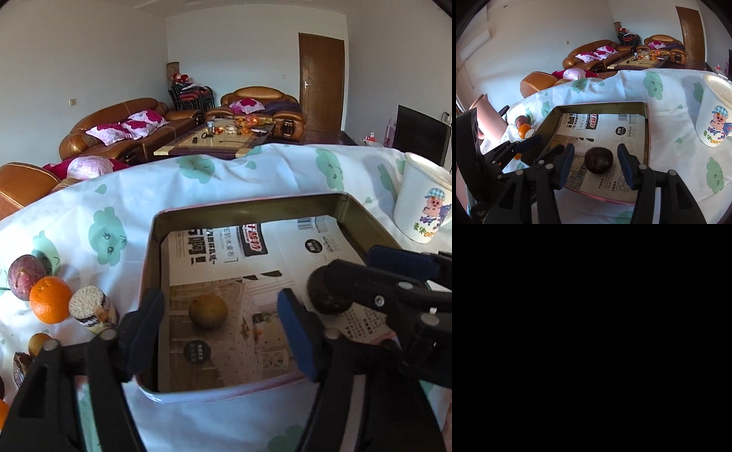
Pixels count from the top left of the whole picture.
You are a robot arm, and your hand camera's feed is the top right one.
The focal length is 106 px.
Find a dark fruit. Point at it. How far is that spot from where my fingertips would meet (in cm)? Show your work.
Where the fingertips would meet: at (596, 147), depth: about 12.9 cm
Dark fruit: at (599, 163), depth: about 13.6 cm
Forward = object depth - fingertip depth = 13.6 - 12.9 = 0.7 cm
Right of the fingertips: about 0.5 cm
Down from the fingertips: about 2.4 cm
Straight-line distance = sqrt(forward^2 + right^2 + down^2) = sqrt(0.7^2 + 0.5^2 + 2.4^2) = 2.5 cm
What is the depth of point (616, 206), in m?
0.100
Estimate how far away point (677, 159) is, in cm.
11.3
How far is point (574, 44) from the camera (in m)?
2.328
